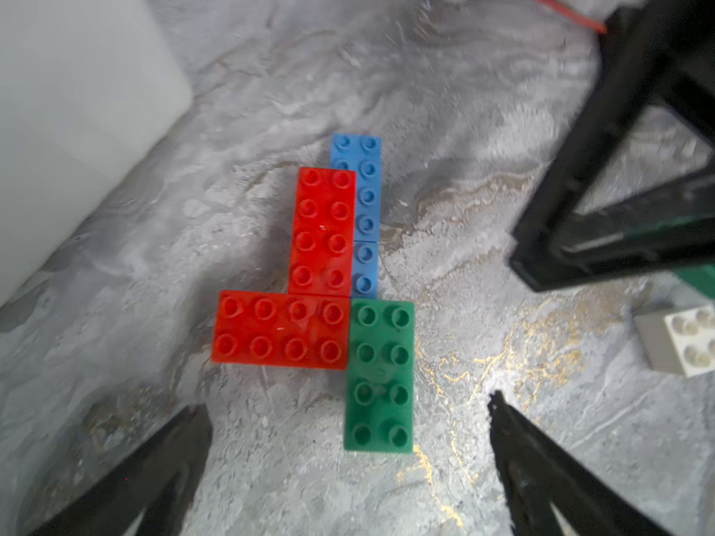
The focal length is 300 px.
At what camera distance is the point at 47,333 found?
16.9cm

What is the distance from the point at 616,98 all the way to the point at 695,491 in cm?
23.2

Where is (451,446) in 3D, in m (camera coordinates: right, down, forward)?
(0.053, 0.094, 0.176)

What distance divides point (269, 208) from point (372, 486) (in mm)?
162

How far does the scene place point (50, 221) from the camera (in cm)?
15.6

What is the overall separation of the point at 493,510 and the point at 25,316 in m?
0.284

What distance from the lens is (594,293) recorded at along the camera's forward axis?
7.70 inches

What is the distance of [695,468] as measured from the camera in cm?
18.5

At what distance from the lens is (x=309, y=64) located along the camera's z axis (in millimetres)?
209

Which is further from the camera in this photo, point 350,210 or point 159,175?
point 159,175

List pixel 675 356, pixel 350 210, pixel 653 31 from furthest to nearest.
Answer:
1. pixel 675 356
2. pixel 350 210
3. pixel 653 31

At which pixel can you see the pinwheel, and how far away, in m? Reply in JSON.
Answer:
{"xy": [321, 288], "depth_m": 0.146}

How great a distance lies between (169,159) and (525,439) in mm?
228

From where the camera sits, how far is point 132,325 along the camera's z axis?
173 millimetres

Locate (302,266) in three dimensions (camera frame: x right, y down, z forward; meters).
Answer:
(-0.027, -0.001, 0.143)

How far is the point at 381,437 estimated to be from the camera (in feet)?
0.444

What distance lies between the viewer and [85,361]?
16.8 centimetres
